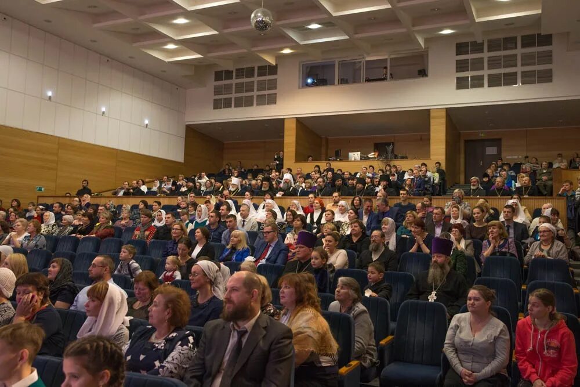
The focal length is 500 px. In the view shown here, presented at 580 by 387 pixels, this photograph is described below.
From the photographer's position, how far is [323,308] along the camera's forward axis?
12.6ft

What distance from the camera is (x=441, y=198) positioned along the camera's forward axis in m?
9.80

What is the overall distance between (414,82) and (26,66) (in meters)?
10.3

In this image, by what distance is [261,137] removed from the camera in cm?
1908

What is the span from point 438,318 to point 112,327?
220 centimetres

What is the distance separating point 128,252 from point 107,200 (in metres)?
7.89

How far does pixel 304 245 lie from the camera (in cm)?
471

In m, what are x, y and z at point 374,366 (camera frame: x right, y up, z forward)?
(0.56, -1.16, 3.37)

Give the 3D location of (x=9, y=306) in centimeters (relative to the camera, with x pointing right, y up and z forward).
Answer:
(-184, -74, 330)

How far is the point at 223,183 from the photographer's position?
41.0 ft

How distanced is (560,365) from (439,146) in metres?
11.6

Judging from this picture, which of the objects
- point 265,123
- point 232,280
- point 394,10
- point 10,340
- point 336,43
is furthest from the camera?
point 265,123

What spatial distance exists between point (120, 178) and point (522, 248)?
490 inches

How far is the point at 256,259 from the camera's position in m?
5.72

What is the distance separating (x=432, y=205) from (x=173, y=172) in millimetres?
10194

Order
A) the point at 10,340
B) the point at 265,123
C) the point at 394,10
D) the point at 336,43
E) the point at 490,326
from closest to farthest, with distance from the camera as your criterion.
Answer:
the point at 10,340 → the point at 490,326 → the point at 394,10 → the point at 336,43 → the point at 265,123

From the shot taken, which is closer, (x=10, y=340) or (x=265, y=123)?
(x=10, y=340)

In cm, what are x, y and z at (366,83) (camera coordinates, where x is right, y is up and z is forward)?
(227, 326, 1497)

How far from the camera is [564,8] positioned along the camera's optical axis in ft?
33.8

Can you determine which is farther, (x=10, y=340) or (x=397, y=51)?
(x=397, y=51)

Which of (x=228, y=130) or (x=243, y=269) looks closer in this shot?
(x=243, y=269)

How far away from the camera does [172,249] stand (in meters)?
6.27

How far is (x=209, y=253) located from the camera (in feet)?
18.0
